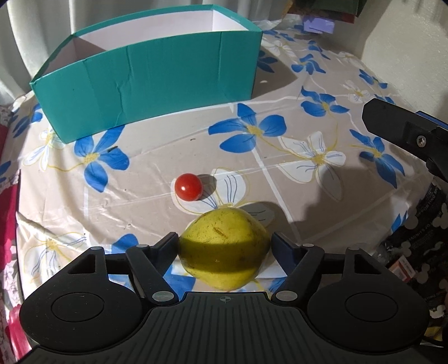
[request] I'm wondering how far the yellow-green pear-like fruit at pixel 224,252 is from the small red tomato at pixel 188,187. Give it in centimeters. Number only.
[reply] 8.6
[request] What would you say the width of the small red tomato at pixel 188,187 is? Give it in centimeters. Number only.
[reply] 2.7
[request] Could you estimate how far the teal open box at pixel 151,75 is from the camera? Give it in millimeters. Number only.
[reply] 205
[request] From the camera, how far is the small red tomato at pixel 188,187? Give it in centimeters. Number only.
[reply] 18.7
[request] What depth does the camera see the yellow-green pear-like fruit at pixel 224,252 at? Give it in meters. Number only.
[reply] 0.116
